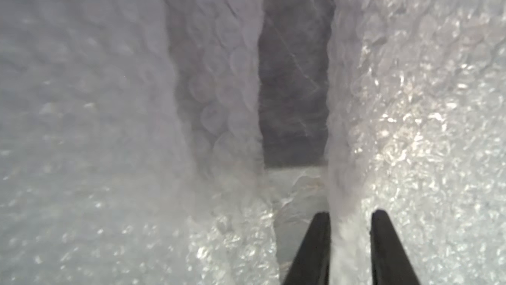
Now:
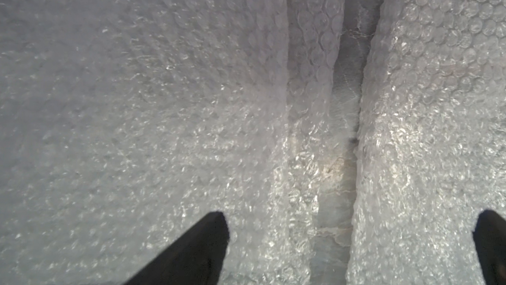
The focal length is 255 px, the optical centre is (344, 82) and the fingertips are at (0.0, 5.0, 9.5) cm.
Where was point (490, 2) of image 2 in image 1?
out of view
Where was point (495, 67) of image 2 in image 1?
out of view
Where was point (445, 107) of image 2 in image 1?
[469, 97]
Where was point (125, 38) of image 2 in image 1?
out of view
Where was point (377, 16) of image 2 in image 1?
out of view
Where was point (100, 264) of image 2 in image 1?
out of view
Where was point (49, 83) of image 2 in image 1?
out of view
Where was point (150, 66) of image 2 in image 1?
out of view
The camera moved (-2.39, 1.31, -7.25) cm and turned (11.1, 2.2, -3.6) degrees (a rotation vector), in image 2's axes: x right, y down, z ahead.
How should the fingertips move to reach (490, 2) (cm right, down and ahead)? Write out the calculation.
Match in image 1: out of view, so can't triangulate
Depth ≈ 17.4 cm
Right of the camera ≈ 10.0 cm
Down from the camera ≈ -5.1 cm
Offset = (right, down, depth) − fingertips = (10.0, -5.1, 17.4) − (0.0, 5.0, 9.5) = (10.0, -10.1, 7.9) cm
Between the fingers? no
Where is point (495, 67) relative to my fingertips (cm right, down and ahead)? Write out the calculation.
Match in image 1: out of view, so can't triangulate
Depth ≈ 18.2 cm
Right of the camera = (x − centre x) × depth / focal length = (495 − 344) × 18.2 / 255 = 10.8 cm
Down from the camera = (y − centre y) × depth / focal length = (67 − 82) × 18.2 / 255 = -1.1 cm
Offset = (right, down, depth) − fingertips = (10.8, -1.1, 18.2) − (0.0, 5.0, 9.5) = (10.8, -6.1, 8.7) cm
Between the fingers? no
